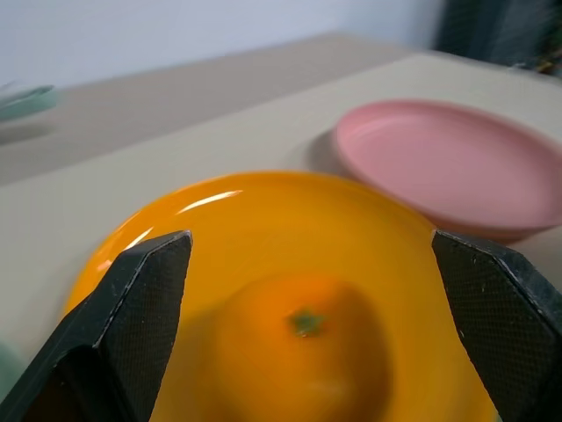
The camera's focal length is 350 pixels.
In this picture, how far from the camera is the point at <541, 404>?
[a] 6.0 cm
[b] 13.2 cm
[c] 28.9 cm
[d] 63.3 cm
[a] 6.0 cm
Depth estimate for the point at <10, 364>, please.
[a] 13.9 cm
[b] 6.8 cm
[a] 13.9 cm
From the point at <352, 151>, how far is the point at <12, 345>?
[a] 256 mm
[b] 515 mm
[a] 256 mm
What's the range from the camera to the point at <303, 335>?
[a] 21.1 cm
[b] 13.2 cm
[b] 13.2 cm
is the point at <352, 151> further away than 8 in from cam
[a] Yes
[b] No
[a] Yes
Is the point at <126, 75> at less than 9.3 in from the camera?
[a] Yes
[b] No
[b] No
